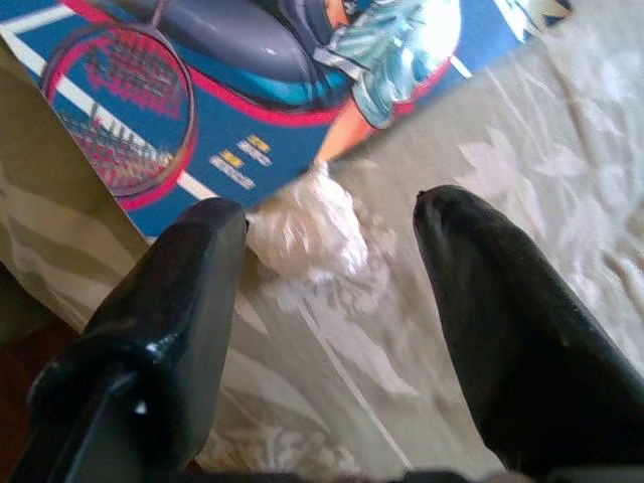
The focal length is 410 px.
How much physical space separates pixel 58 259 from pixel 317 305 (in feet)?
0.321

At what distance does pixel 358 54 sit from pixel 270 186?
6.3cm

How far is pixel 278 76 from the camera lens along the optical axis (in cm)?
14.2

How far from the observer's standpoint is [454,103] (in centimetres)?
18.0

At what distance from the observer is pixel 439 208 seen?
9.0cm

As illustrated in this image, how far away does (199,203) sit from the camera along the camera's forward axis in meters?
0.090

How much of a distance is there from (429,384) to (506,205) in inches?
3.56

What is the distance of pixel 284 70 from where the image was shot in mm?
142

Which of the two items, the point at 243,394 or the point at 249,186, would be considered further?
the point at 243,394

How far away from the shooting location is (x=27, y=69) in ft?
0.395

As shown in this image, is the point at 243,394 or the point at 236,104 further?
the point at 243,394

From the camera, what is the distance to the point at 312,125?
14.8 centimetres

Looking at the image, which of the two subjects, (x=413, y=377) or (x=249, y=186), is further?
(x=413, y=377)

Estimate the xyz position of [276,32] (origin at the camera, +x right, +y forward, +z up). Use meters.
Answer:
(-0.015, 0.140, 0.072)

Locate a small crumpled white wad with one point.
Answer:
(307,229)

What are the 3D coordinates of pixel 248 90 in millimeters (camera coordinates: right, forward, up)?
(-25, 139, 51)

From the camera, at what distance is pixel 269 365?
0.543 ft

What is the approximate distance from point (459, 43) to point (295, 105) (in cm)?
8.2
